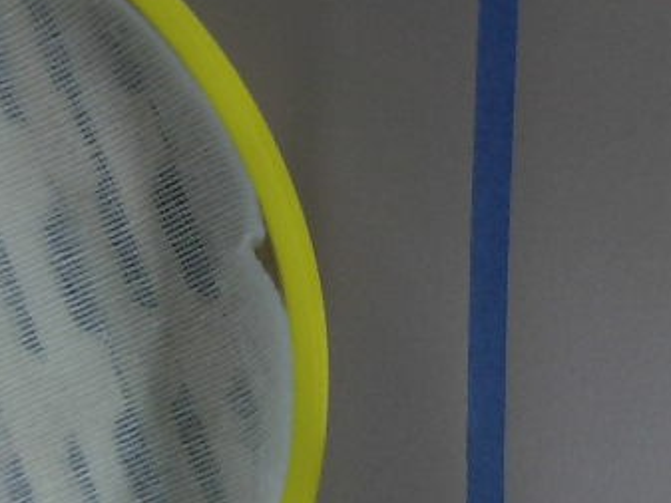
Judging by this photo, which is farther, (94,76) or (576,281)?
(576,281)

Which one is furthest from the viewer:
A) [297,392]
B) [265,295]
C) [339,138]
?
[339,138]

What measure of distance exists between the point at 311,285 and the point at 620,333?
105mm

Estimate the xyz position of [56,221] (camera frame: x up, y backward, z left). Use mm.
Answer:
(7, -208, 64)

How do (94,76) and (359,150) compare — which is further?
(359,150)

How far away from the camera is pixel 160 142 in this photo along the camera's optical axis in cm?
20.6

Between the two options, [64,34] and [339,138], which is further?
[339,138]

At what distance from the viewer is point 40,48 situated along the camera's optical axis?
205 millimetres

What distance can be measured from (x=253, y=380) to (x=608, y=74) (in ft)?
0.392

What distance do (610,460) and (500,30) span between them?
0.114 meters

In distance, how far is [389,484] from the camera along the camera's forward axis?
0.238 metres

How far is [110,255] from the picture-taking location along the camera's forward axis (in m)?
0.210

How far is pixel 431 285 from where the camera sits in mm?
238

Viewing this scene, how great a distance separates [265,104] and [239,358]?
0.067 metres

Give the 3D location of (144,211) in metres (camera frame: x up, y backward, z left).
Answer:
(0.009, -0.210, 0.044)

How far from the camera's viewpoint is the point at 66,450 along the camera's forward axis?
0.689ft

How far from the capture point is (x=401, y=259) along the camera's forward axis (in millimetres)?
237

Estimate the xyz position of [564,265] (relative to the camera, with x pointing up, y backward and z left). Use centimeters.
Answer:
(-0.4, -24.2, -5.8)

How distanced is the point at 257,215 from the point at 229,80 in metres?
0.034

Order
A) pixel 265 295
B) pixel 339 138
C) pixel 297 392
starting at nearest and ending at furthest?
pixel 297 392, pixel 265 295, pixel 339 138

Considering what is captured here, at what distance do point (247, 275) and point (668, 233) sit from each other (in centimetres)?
11.3

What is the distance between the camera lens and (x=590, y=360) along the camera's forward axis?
0.800 ft

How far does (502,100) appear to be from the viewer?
23.9 centimetres
